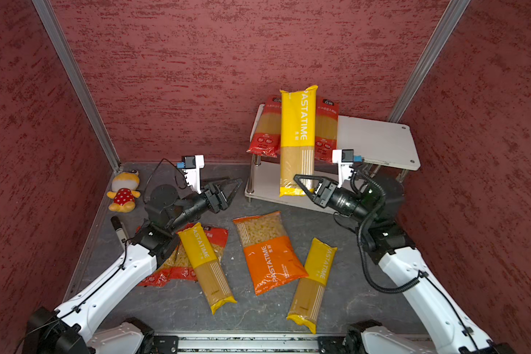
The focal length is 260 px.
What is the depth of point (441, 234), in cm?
83.5
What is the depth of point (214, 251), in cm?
91.9
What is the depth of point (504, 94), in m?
0.645
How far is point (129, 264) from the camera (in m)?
0.505
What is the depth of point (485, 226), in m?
0.693
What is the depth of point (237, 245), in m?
0.970
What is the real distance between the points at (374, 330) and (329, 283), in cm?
24.6
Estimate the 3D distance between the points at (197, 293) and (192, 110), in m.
0.678
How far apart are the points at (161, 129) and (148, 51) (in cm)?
32.2
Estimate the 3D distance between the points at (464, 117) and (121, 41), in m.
1.064
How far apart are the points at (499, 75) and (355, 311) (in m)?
0.745
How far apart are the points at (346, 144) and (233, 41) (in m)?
0.483
